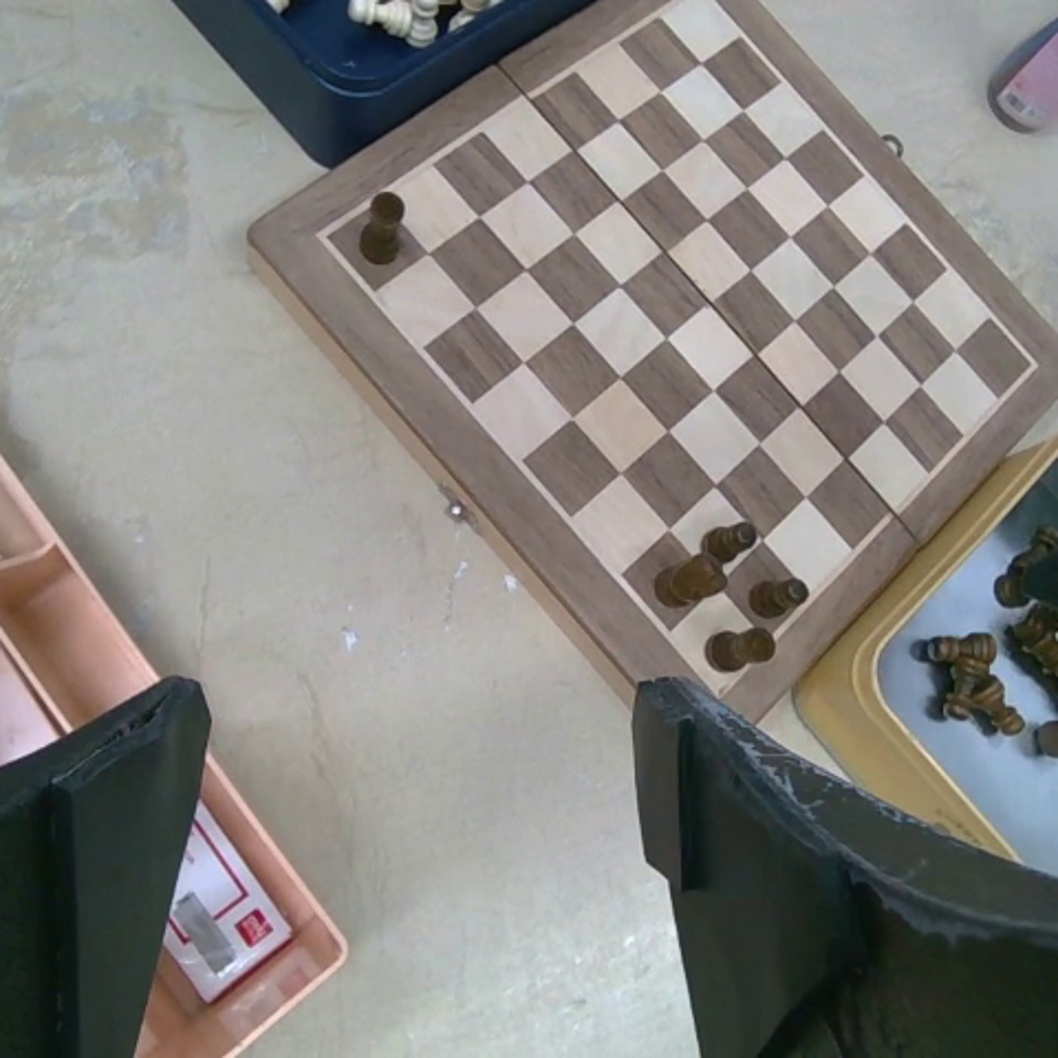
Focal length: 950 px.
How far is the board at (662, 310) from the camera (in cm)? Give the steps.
Physical size ≈ 28.5 cm
Edges: (466, 85), (891, 574)
Size in pixels = √((891 − 466)² + (574 − 85)²) = 648 px
Distance = focal length × physical size ÷ size in pixels = 950 × 28.5 ÷ 648 = 41.8 cm
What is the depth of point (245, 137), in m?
0.42
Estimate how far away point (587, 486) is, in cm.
39.0
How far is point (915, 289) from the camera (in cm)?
45.1
